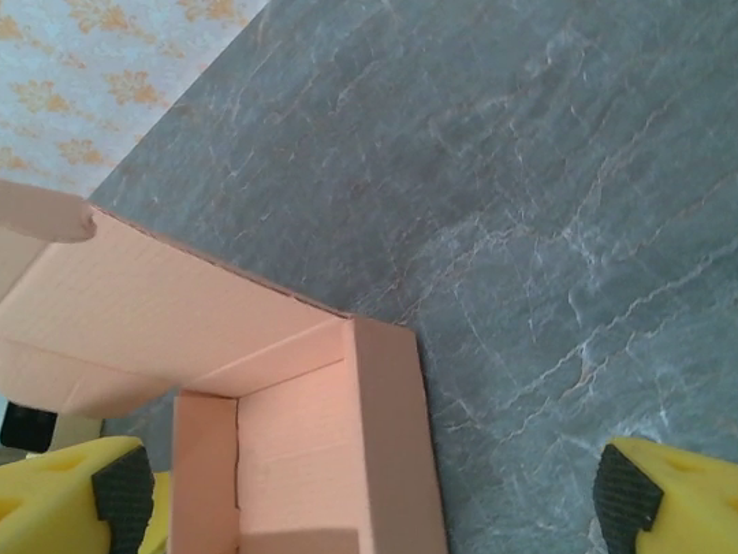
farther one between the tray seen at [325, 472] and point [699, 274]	the tray seen at [325, 472]
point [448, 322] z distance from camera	23.3 cm
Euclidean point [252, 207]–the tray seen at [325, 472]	19.4 cm
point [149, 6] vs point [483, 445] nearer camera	point [483, 445]
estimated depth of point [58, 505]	6.9 cm
